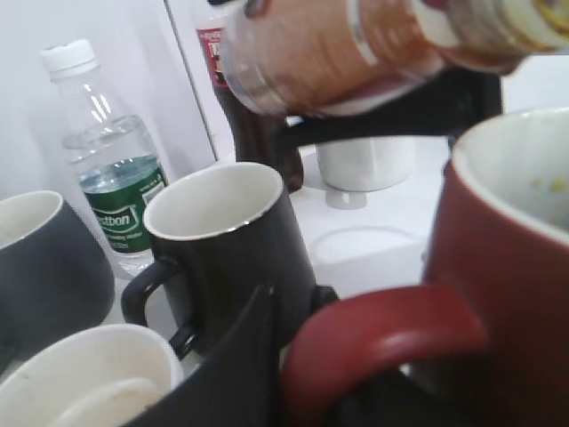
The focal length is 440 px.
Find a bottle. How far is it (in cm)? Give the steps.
Location: (108, 141)
Edge pixels: (74, 169), (149, 135)
Span in the image = √((149 - 74)² + (169 - 135)²) = 82 px
True span ≈ 5.2 cm
Depth = focal length × true span / span in the image = 440 × 5.2 / 82 = 27.9 cm
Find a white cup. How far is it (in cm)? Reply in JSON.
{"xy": [101, 375], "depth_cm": 17.5}
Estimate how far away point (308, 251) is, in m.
0.308
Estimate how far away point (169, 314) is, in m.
0.282
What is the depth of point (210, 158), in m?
0.466
